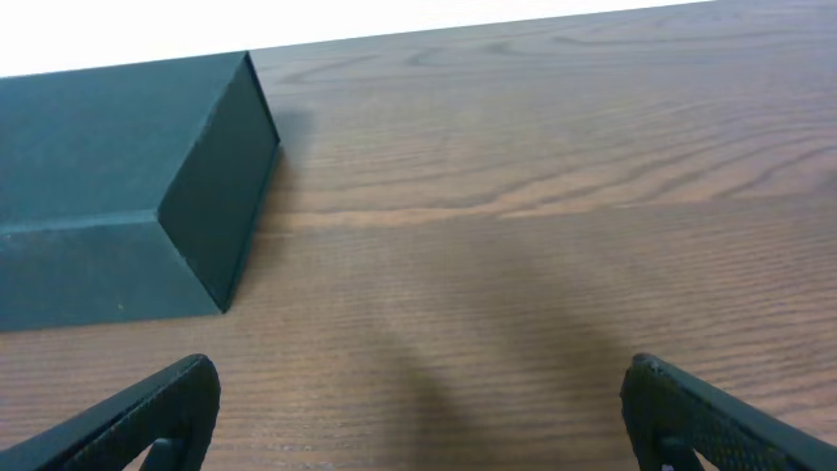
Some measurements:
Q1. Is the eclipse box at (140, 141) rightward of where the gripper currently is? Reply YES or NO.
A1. NO

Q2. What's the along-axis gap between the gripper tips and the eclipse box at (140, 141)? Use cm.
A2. 16.6 cm

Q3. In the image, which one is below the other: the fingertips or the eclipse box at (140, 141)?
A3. the fingertips

